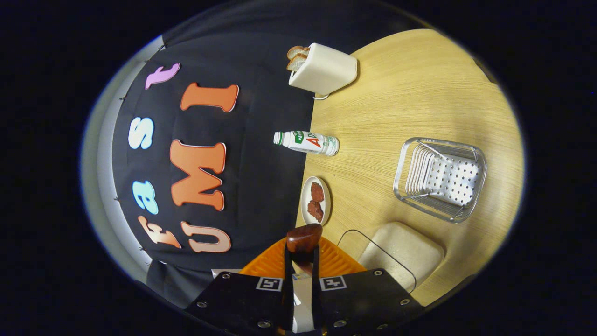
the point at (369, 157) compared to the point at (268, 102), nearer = the point at (369, 157)
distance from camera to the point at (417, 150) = 198 mm
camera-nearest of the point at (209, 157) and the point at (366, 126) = the point at (366, 126)
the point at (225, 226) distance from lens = 727 mm
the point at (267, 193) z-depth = 757 mm
